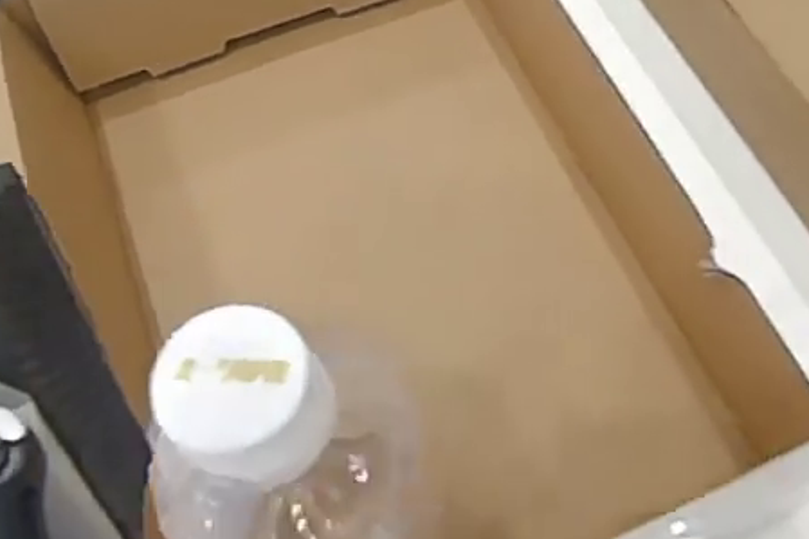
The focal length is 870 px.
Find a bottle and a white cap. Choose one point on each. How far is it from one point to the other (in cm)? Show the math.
Bottle: pixel (292, 494), depth ≈ 18.7 cm
White cap: pixel (244, 395), depth ≈ 18.2 cm
Gap across the image ≈ 2.4 cm
Depth gap = 18.7 − 18.2 = 0.5 cm
Distance = √(gap across the image² + depth gap²) = √(2.4² + 0.5²) = 2.5 cm
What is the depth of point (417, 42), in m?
0.432
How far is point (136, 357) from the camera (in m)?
0.334
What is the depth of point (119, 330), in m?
0.330
